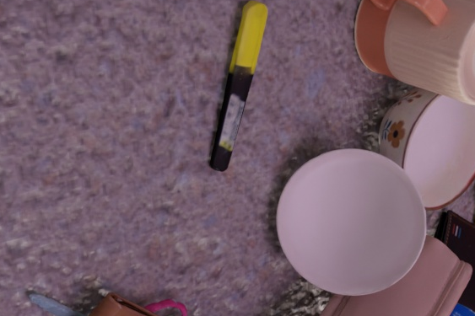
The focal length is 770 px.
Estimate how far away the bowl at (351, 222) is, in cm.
63.2
